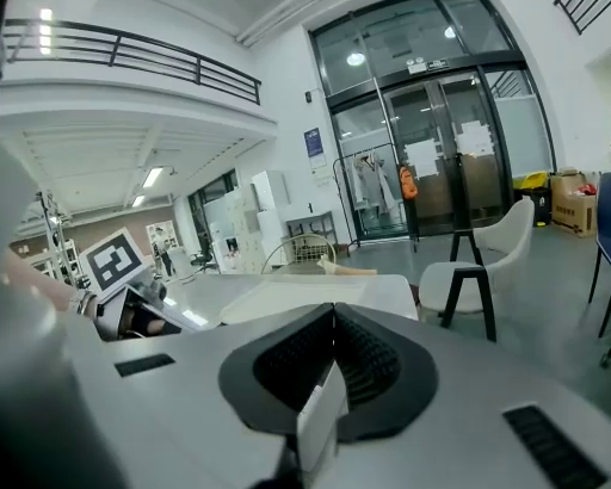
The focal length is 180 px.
nearer the camera, point 176,210 or point 177,152	point 177,152
point 457,153 vs point 199,153 closest	point 457,153
more remote of point 442,297 and point 267,245	point 267,245
